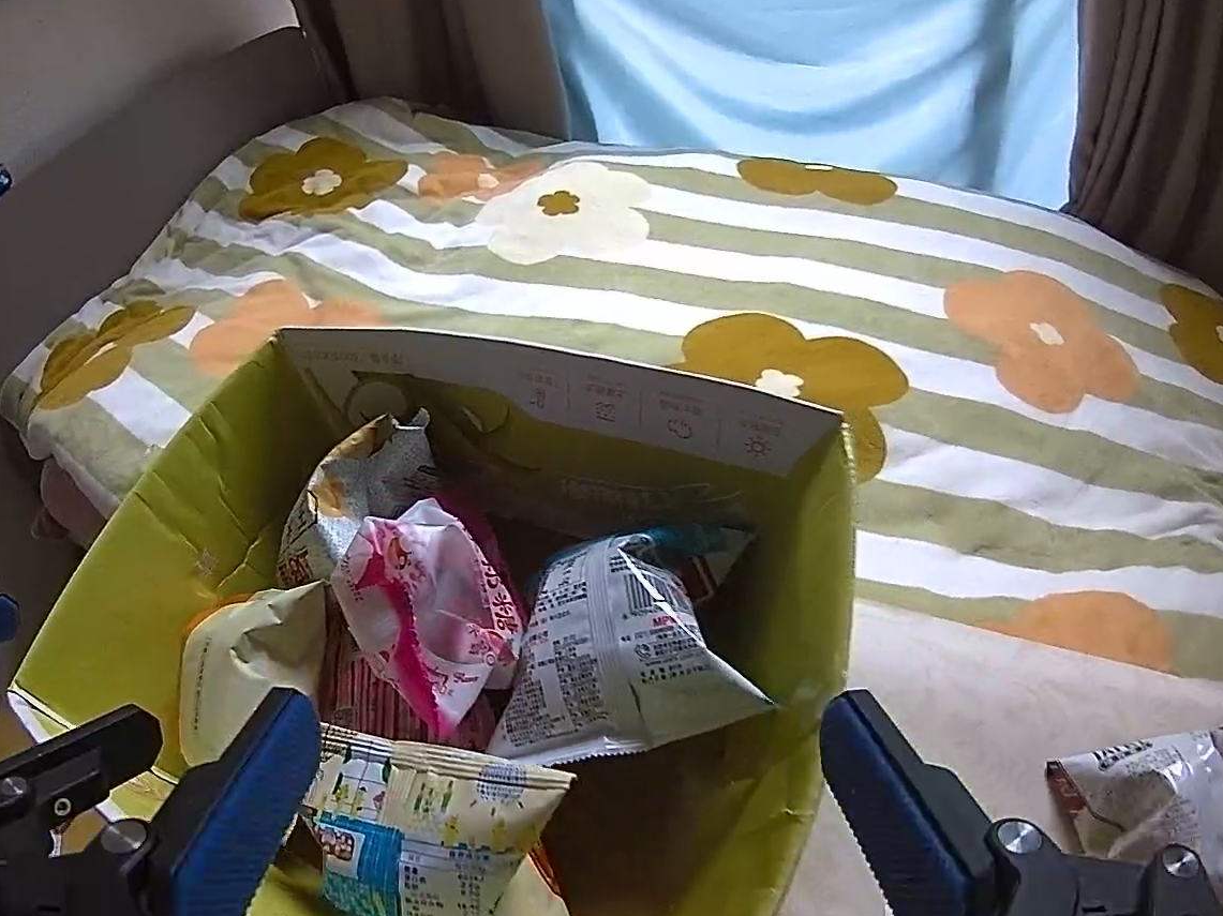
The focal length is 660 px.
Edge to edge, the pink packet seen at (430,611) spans 57 mm.
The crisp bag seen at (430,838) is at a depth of 172 mm.
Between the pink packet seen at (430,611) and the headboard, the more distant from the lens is the headboard.
